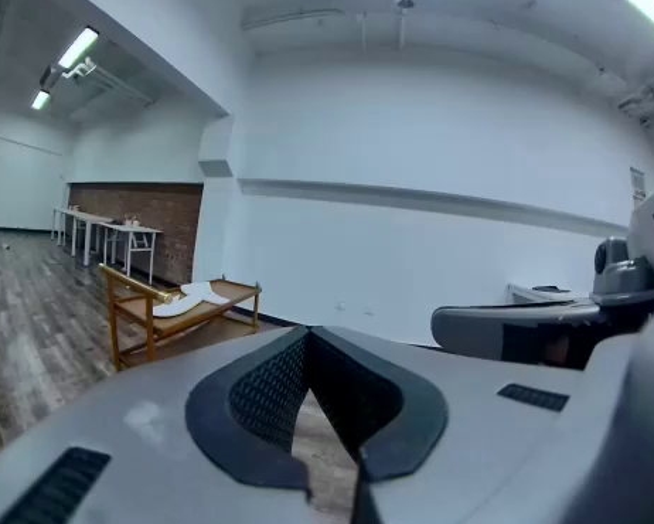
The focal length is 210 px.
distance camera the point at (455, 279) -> around 72.9 in
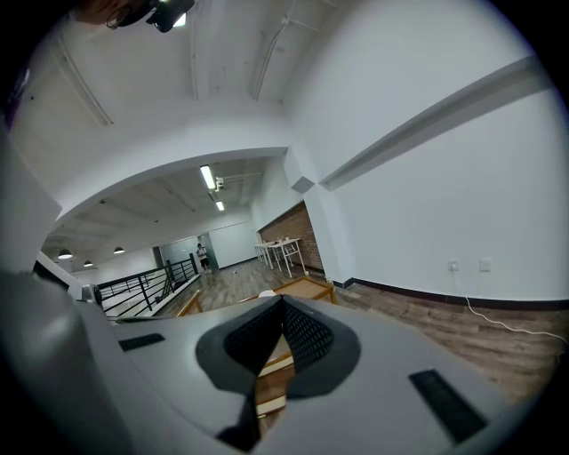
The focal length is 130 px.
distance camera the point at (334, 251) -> around 66.5 in
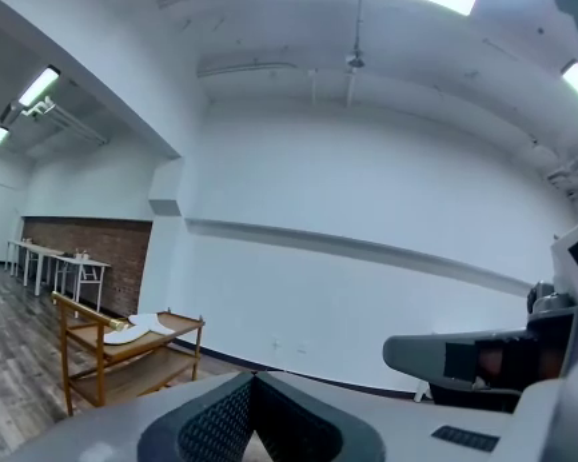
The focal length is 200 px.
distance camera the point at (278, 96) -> around 92.0 in
